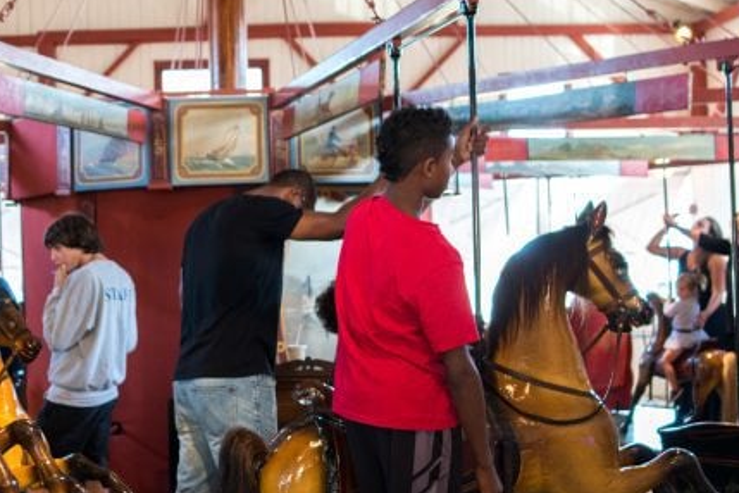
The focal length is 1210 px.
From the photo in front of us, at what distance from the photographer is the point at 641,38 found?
18.5 m

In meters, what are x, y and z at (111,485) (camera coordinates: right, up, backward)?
(-0.84, -0.78, -3.88)

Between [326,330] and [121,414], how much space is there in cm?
130

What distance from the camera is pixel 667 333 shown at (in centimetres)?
1115

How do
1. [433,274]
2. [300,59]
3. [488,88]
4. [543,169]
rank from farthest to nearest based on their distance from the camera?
[300,59], [543,169], [488,88], [433,274]

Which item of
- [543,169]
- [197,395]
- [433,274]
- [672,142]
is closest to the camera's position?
[433,274]

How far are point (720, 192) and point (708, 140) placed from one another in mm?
7905

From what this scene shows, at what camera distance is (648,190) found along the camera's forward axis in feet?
59.9

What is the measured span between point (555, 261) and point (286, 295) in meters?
3.23

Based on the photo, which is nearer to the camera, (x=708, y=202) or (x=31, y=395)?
(x=31, y=395)

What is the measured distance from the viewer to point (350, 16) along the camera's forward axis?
17.6m

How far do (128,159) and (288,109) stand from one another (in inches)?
36.6

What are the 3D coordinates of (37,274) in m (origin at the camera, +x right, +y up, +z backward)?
(-1.99, -0.17, -7.08)

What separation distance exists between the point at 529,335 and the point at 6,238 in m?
15.1

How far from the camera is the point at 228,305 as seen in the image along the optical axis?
411cm

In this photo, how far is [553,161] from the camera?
396 inches

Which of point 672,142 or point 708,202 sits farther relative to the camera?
point 708,202

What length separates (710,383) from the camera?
9.27 m

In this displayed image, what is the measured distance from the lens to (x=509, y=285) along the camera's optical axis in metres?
3.97

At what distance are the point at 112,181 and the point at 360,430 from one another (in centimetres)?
367

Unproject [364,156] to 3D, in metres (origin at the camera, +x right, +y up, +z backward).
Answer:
(-0.04, 0.51, -6.81)

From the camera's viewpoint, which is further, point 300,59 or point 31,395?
point 300,59

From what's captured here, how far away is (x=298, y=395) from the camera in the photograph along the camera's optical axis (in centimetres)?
380
